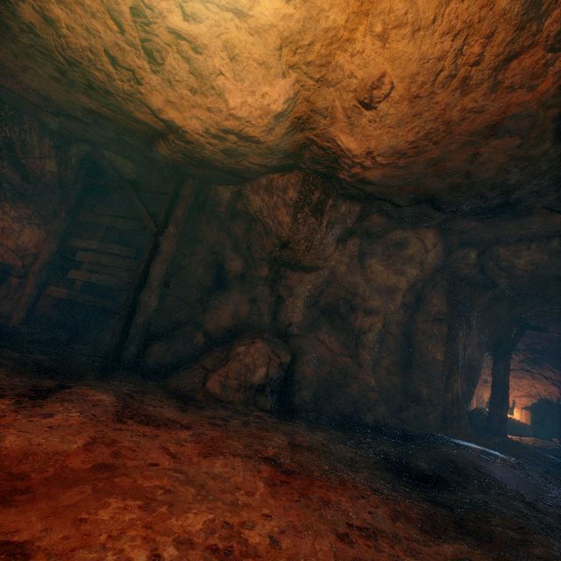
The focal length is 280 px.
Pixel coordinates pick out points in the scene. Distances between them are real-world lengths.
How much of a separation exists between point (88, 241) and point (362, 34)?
23.9 feet

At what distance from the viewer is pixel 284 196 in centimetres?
631

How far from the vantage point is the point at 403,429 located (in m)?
6.77

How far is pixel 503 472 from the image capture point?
462cm

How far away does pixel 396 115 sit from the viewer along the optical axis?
12.4ft

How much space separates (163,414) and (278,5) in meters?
5.15

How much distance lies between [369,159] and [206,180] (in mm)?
3818

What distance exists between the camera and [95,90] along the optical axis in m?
4.45

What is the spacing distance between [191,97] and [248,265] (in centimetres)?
413

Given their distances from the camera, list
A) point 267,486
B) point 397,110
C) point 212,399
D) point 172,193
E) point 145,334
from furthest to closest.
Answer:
point 172,193 > point 145,334 > point 212,399 > point 397,110 > point 267,486

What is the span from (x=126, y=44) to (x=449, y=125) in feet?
14.6

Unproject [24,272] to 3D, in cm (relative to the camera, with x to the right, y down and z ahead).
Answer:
(-723, -23, 791)

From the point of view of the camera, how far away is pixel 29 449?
2.11m

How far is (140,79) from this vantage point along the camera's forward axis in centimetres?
412

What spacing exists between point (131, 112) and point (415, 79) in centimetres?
436

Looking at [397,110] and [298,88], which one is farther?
[298,88]

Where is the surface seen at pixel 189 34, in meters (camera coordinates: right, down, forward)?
(-1.19, -3.22, 3.67)

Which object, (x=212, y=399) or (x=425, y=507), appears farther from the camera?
(x=212, y=399)

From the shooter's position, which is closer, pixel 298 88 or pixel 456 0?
pixel 456 0

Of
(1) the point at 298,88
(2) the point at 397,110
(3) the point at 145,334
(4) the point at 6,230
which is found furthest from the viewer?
(4) the point at 6,230

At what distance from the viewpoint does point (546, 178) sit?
4.72 metres

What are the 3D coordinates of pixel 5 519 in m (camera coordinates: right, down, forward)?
(-1.43, 1.24, 1.46)

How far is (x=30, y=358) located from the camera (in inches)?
169
